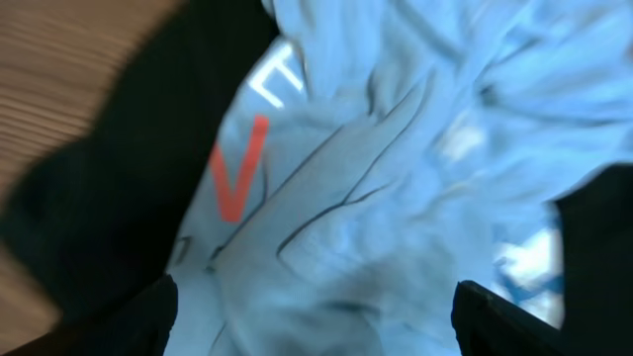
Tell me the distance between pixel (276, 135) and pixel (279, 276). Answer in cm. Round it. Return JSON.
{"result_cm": 7}

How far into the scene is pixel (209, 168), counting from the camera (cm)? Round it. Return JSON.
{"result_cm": 15}

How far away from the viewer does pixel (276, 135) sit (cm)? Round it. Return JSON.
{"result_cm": 16}

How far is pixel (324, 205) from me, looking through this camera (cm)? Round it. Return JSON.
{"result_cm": 15}

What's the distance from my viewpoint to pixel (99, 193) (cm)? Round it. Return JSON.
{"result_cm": 15}

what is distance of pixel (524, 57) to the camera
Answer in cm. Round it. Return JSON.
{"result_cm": 15}

